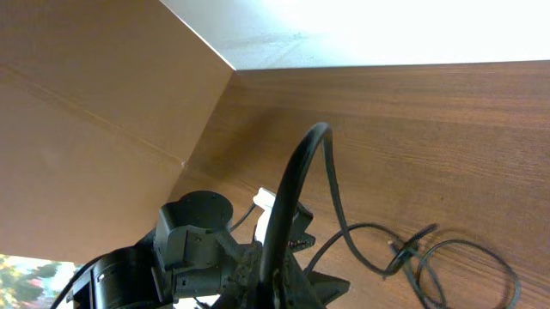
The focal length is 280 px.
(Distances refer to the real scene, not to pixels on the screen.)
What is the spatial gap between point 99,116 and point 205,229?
2.338ft

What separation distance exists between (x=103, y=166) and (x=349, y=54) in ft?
2.552

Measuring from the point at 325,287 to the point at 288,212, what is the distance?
0.273 m

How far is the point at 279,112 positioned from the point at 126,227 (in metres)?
0.626

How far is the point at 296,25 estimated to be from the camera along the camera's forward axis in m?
0.723

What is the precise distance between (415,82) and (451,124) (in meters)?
0.141

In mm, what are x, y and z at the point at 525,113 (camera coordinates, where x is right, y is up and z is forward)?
(461, 73, 504)

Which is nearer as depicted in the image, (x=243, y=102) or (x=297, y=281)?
(x=297, y=281)

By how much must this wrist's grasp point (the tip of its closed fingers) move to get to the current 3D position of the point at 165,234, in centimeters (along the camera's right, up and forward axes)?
(-9.8, -4.0, 16.1)

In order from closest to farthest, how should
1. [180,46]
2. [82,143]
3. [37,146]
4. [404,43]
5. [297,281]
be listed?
[297,281] → [404,43] → [37,146] → [82,143] → [180,46]

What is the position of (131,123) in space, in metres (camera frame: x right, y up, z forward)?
(-0.437, 0.094, 0.863)

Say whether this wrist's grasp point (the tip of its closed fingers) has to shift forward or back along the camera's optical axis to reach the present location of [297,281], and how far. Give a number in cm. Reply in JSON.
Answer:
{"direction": "back", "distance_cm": 2.9}

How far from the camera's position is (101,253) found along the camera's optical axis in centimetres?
87.0

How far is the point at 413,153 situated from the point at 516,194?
0.591 feet

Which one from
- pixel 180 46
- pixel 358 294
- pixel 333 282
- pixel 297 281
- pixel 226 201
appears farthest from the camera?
pixel 180 46

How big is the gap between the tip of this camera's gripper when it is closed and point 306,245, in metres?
0.353

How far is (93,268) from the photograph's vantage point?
0.945 feet

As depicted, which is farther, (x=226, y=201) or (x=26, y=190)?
(x=26, y=190)

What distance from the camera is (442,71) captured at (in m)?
0.627

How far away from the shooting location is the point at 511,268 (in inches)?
16.84

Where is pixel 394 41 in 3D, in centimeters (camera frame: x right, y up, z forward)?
(28.1, 25.7, 63.6)

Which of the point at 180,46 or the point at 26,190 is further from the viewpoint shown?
the point at 180,46

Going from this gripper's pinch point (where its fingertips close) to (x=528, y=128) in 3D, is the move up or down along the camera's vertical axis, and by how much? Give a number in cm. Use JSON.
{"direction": "up", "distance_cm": 8.0}

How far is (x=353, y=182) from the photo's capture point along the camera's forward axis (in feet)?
2.082

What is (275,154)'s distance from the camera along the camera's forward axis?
31.66 inches

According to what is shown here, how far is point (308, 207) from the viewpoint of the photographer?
673mm

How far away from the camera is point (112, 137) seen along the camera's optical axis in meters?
0.831
